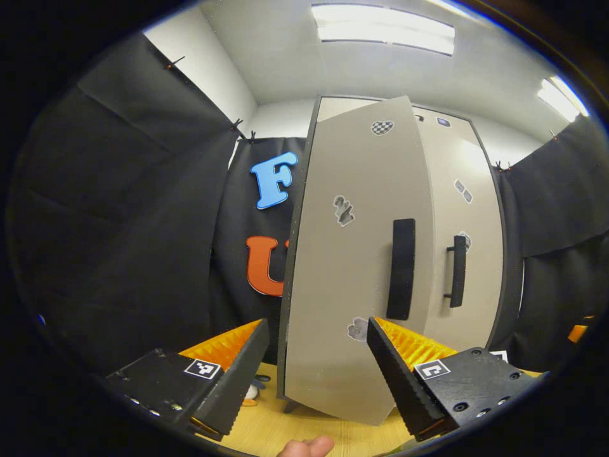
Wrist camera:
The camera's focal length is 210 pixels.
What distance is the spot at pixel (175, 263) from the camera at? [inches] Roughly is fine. 25 in.
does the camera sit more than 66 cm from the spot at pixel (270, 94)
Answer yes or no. Yes.
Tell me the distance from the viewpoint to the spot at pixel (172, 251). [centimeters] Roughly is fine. 63 cm.
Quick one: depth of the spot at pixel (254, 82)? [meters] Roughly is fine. 1.45 m.
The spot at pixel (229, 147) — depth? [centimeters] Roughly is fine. 97 cm.
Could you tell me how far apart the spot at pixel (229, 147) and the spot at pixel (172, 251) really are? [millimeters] 685 mm.
